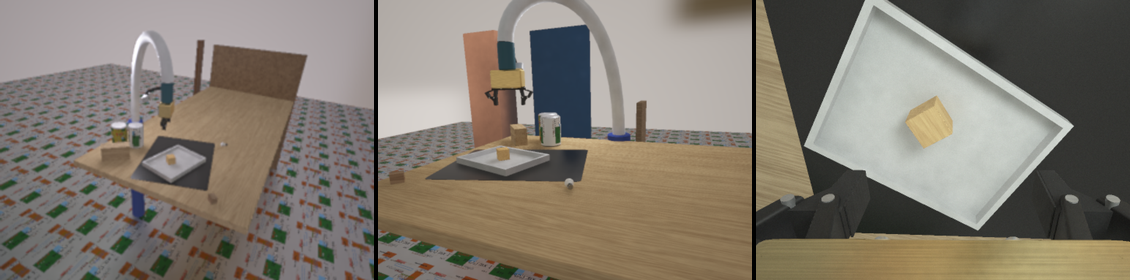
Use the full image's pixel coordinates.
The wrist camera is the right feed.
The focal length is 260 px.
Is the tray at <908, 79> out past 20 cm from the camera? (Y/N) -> Y
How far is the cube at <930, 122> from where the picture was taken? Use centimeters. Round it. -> 25
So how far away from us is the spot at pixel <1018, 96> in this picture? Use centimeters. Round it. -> 26
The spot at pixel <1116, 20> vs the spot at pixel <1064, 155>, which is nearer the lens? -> spot at pixel <1116, 20>
